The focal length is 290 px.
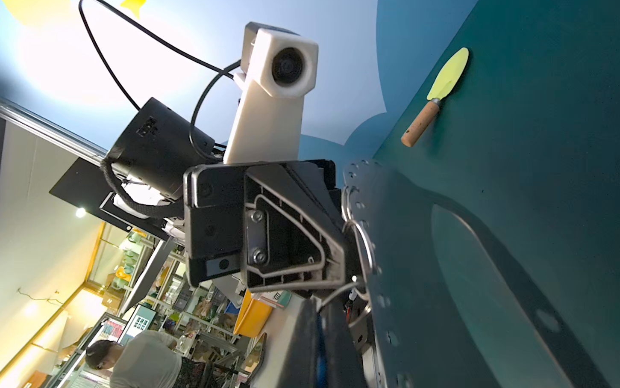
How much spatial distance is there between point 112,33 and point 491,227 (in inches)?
31.55

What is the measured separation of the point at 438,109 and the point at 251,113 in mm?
398

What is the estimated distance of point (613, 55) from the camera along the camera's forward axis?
0.228m

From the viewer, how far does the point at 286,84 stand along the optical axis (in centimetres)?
15.3

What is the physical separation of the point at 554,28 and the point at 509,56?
57 millimetres

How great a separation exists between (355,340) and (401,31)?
54.3 cm

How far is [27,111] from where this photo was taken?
0.733 meters

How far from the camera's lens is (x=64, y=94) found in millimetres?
703

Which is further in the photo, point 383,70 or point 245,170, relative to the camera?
point 383,70

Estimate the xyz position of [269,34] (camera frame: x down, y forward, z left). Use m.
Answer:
(-0.076, 0.138, 0.020)

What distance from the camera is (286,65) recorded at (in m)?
0.149

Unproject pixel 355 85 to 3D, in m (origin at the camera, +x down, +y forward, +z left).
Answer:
(-0.238, 0.638, -0.106)

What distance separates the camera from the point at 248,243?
0.158 meters

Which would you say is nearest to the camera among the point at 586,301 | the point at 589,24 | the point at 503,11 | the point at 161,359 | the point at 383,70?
the point at 586,301

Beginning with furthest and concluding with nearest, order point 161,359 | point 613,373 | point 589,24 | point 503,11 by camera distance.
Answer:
point 161,359, point 503,11, point 589,24, point 613,373

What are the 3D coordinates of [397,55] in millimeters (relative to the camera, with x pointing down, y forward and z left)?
(-286, 593, -193)

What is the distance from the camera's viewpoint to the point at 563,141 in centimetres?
24.7

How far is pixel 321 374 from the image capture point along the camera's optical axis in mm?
78

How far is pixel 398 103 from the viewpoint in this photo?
0.645 m

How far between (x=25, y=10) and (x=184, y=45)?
36.2 centimetres

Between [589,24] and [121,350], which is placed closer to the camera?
[589,24]

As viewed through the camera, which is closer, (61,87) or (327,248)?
(327,248)

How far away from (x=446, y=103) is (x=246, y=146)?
0.406 meters
